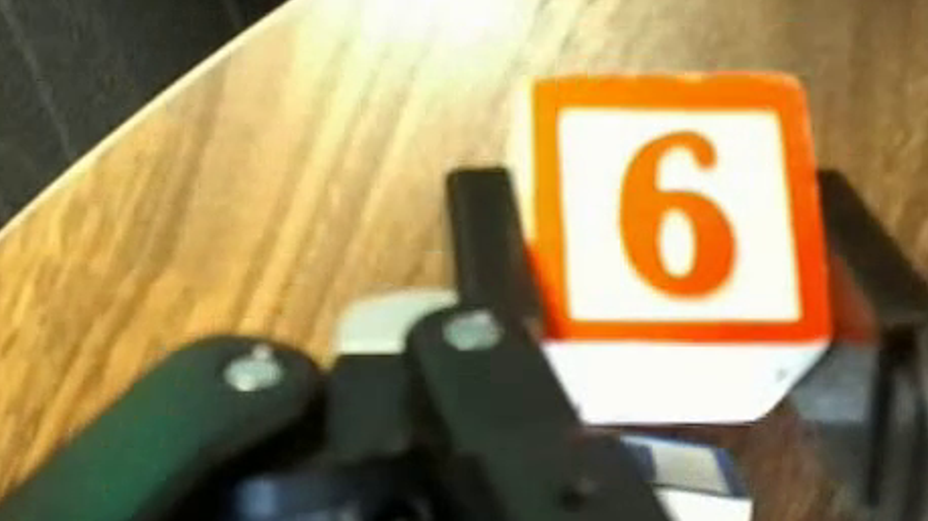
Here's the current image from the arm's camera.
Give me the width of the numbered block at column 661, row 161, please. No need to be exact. 3 centimeters
